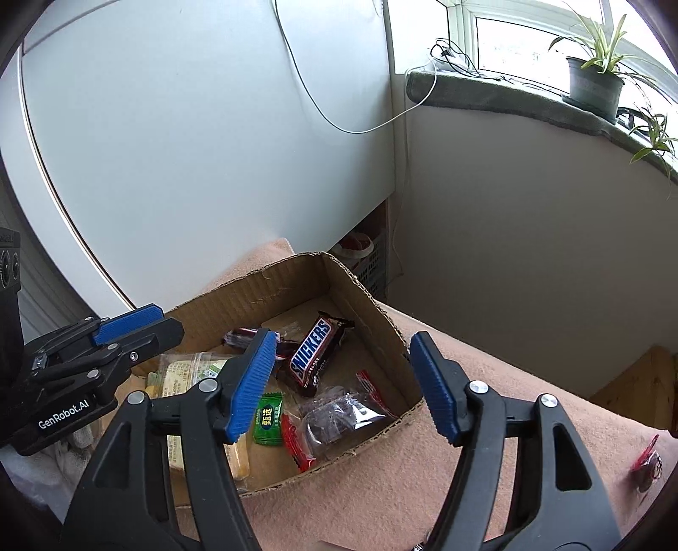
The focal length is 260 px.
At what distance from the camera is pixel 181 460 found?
12.6cm

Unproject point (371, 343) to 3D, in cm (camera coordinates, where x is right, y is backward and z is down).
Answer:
(2.6, -21.7, 6.5)

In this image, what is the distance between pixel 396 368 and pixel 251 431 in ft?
0.433

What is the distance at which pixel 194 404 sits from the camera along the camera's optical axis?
2.48 inches

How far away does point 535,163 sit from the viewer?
38.4 centimetres

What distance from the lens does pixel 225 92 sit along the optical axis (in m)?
0.238

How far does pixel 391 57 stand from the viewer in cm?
43.3

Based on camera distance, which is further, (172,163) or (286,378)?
(172,163)

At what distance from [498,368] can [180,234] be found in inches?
14.64

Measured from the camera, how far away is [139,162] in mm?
196

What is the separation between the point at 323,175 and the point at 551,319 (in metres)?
0.695

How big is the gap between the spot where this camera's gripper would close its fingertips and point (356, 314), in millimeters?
102

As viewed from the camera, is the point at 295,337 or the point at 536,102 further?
the point at 536,102

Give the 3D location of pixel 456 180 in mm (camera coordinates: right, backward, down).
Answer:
(267, -537, -202)

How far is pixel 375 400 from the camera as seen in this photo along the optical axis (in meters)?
0.172

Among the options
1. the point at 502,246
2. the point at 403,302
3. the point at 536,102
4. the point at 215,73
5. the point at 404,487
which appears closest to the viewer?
the point at 404,487

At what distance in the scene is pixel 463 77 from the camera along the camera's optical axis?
379 mm

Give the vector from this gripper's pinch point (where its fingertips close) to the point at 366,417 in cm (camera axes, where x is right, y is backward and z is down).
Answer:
(1.6, -2.5, 6.4)

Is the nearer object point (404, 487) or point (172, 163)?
point (404, 487)

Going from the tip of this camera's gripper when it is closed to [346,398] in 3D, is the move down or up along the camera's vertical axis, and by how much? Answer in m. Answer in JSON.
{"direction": "down", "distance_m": 0.054}

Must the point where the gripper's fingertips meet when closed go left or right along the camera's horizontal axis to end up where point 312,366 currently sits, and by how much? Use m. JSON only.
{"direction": "left", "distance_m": 0.024}

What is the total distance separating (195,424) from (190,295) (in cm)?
30.4

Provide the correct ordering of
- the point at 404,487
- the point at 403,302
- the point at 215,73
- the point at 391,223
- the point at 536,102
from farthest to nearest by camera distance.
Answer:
the point at 403,302
the point at 391,223
the point at 536,102
the point at 215,73
the point at 404,487

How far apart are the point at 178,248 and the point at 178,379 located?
0.170 m

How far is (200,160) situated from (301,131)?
16.8 centimetres

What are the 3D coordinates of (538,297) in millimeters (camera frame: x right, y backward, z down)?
(522, -542, 78)

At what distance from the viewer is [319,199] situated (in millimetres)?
460
